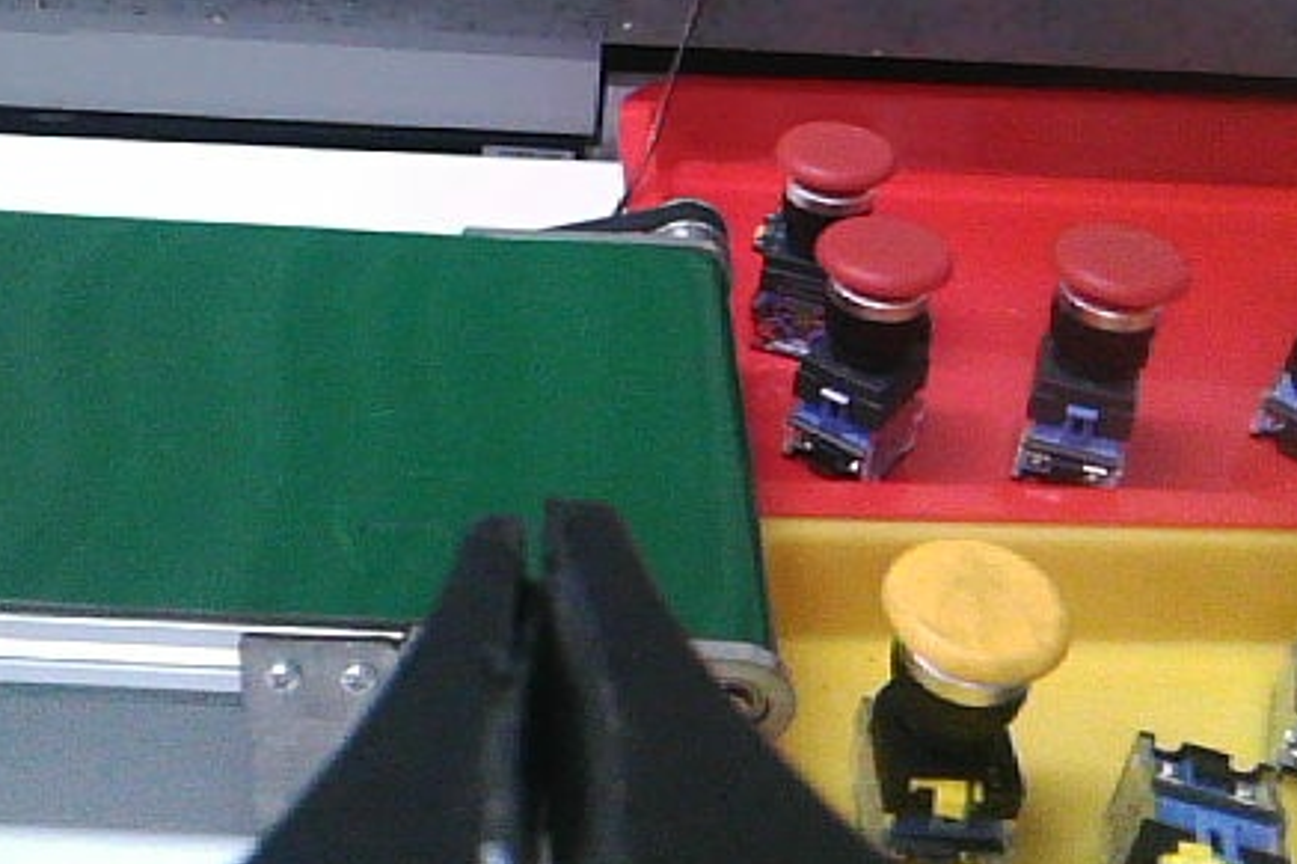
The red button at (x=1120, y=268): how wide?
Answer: approx. 3.4 cm
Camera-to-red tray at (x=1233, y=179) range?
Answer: approx. 60.5 cm
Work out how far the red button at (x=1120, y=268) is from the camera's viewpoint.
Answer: approx. 40.9 cm
